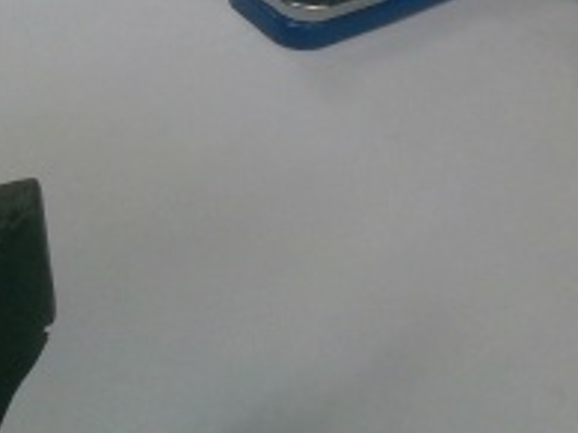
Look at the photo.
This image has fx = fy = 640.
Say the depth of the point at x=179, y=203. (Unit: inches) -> Its depth is about 7.5 in.
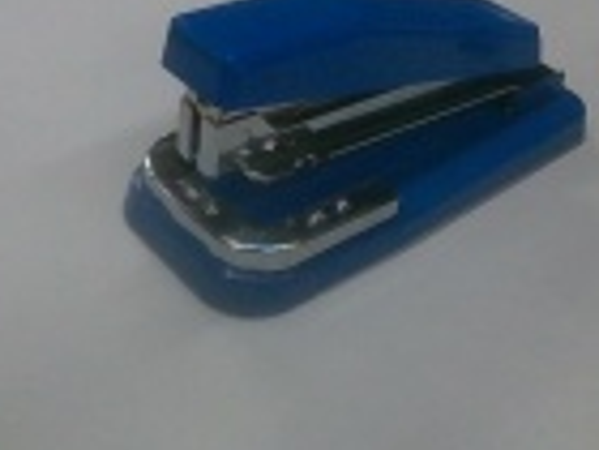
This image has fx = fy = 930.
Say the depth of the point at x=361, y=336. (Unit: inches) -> Its depth is about 8.3 in.
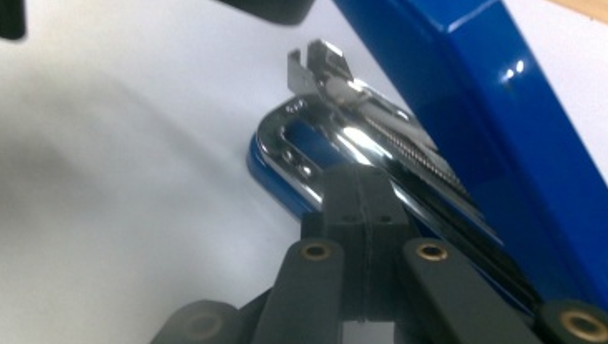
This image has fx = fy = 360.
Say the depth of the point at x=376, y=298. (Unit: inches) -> Its depth is about 3.0 in.
